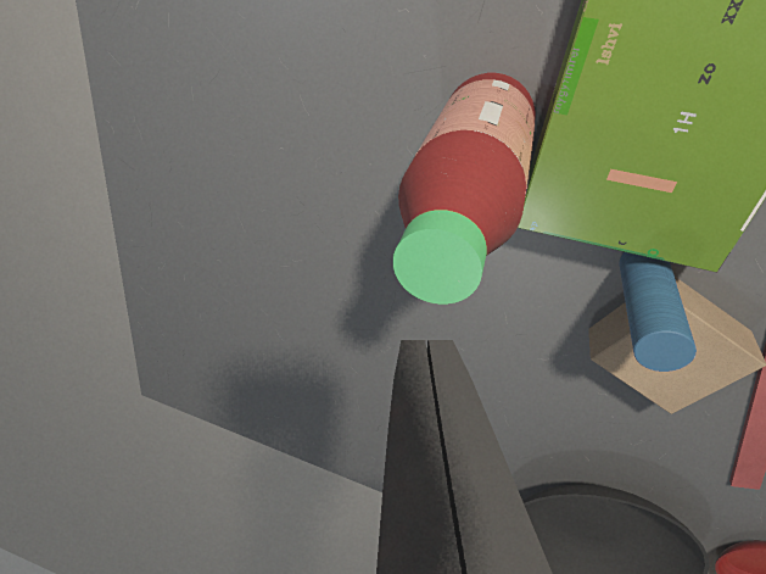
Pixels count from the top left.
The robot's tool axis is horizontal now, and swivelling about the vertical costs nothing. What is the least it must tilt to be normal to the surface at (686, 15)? Approx. 90°.
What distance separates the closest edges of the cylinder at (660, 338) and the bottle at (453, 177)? Approx. 92 mm.
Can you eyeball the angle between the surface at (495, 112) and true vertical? Approx. 0°.
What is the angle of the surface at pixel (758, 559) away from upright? Approx. 90°.
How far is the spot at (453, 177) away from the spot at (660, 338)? Approx. 141 mm.
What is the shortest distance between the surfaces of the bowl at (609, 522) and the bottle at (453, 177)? Approx. 275 mm.
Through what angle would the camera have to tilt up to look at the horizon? Approx. 50°.
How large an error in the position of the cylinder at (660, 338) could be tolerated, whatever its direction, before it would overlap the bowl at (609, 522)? Approx. 182 mm.
